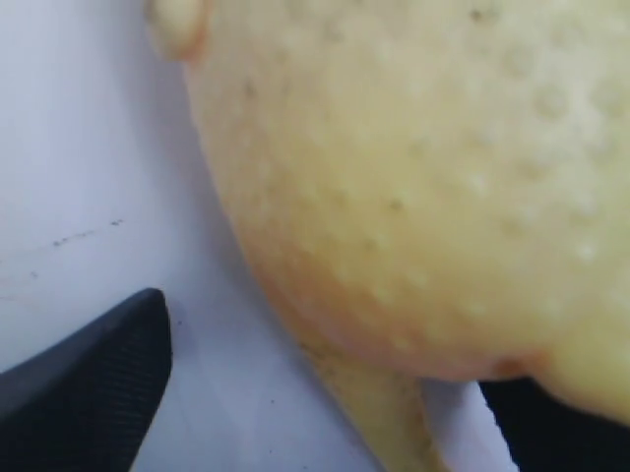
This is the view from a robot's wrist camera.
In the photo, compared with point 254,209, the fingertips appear lower.
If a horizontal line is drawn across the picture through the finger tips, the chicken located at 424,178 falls above it.
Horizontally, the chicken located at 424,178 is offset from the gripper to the right.
